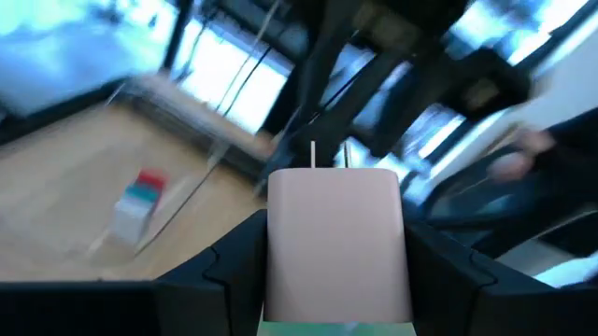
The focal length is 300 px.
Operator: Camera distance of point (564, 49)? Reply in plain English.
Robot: It's about 246.6 cm away.
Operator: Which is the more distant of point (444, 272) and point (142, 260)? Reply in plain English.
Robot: Point (142, 260), it's more distant.
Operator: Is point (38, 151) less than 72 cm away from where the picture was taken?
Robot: Yep.
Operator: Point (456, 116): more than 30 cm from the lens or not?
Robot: Nope.
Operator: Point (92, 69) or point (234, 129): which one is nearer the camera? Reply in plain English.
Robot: Point (234, 129), it seems.
